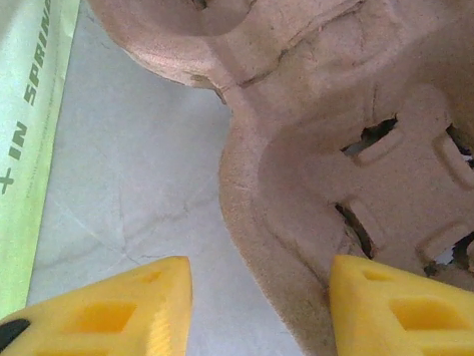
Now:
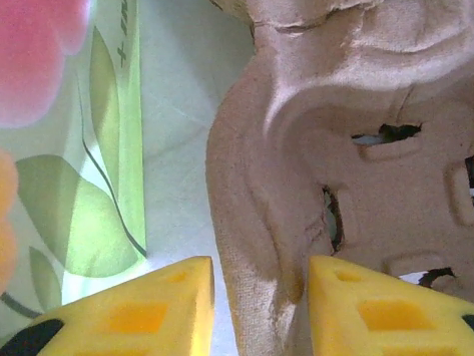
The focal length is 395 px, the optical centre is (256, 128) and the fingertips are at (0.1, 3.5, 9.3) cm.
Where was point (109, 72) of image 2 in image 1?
out of view
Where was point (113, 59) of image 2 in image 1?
out of view
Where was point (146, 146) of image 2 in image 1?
[41, 256]
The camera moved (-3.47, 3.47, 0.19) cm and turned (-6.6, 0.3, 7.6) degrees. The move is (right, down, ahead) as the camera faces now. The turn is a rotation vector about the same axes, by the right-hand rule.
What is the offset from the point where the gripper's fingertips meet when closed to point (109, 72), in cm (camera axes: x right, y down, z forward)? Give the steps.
Match in image 1: out of view, so can't triangulate
Depth ≈ 11.0 cm
Right of the camera = (x − centre x) × depth / focal length = (109 − 256) × 11.0 / 395 = -4.1 cm
Down from the camera = (y − centre y) × depth / focal length = (72 − 128) × 11.0 / 395 = -1.6 cm
From the fingertips = (right, down, depth) − fingertips = (-4.1, -1.6, 11.0) − (0.1, 3.5, 9.3) = (-4.2, -5.1, 1.7) cm
Between the fingers? no
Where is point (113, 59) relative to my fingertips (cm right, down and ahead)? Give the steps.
Match in image 1: out of view, so can't triangulate
Depth ≈ 11.3 cm
Right of the camera = (x − centre x) × depth / focal length = (113 − 256) × 11.3 / 395 = -4.1 cm
Down from the camera = (y − centre y) × depth / focal length = (59 − 128) × 11.3 / 395 = -2.0 cm
From the fingertips = (right, down, depth) − fingertips = (-4.1, -2.0, 11.3) − (0.1, 3.5, 9.3) = (-4.2, -5.5, 2.0) cm
Between the fingers? no
